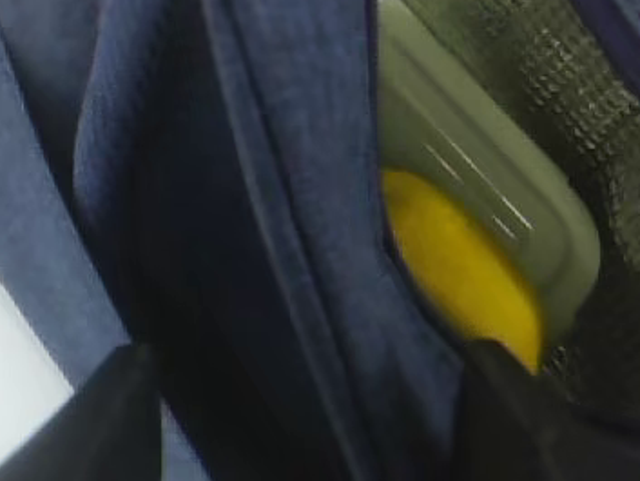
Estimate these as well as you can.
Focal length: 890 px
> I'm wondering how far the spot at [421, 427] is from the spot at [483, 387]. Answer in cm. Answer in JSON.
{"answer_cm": 1.0}
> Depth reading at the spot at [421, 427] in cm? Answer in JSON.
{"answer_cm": 11.0}
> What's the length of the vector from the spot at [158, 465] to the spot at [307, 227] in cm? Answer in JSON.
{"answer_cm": 3.9}
